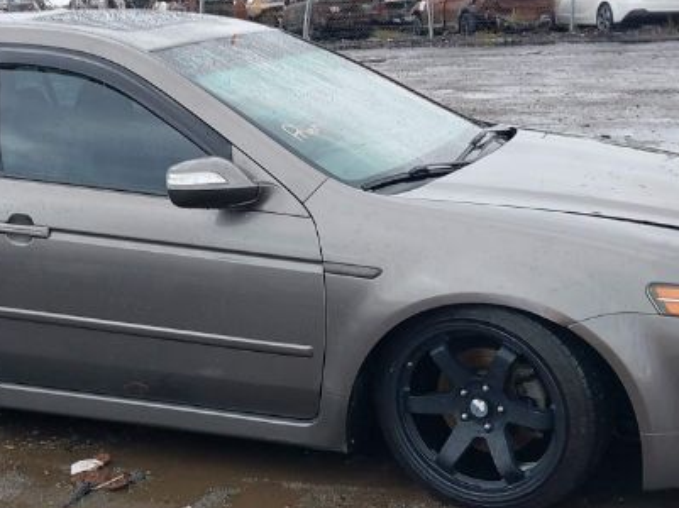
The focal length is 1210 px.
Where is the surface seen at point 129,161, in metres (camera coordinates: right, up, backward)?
(-0.73, 0.32, -4.18)

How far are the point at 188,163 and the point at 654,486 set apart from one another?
1.75m

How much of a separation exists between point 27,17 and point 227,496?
2025mm

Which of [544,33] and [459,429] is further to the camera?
[544,33]

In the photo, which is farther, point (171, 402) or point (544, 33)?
point (544, 33)

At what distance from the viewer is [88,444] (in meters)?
4.58

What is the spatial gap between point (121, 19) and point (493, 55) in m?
17.7

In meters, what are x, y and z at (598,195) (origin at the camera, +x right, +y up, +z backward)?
(0.83, 0.19, -4.05)

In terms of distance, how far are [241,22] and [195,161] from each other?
1.51 meters

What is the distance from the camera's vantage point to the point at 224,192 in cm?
387

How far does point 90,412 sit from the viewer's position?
14.2 ft

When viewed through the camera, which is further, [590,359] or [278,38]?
[278,38]

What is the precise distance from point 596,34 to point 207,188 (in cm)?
2105

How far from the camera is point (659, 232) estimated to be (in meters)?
3.79

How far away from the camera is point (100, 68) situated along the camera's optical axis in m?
4.26

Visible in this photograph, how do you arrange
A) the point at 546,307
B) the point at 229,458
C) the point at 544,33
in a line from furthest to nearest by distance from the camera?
the point at 544,33
the point at 229,458
the point at 546,307

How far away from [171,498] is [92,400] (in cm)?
49

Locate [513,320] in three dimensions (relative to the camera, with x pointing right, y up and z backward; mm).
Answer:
(523, -203, -3743)

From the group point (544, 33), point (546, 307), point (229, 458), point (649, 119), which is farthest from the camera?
point (544, 33)

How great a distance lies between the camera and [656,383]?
3.65 metres

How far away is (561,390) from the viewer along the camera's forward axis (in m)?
3.71

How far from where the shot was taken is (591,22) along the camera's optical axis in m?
24.7

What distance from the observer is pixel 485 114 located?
13277mm
